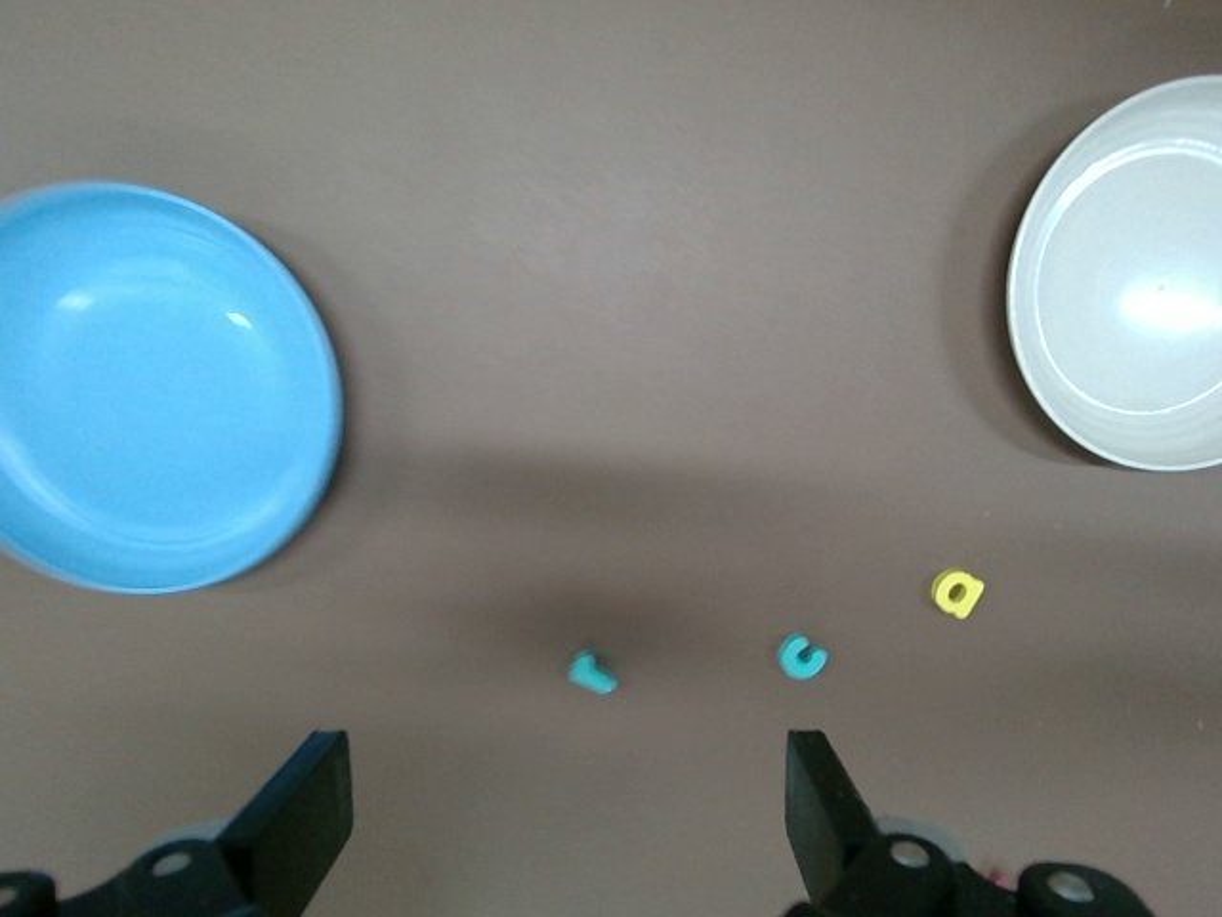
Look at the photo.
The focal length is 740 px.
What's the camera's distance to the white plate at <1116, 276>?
15.5 inches
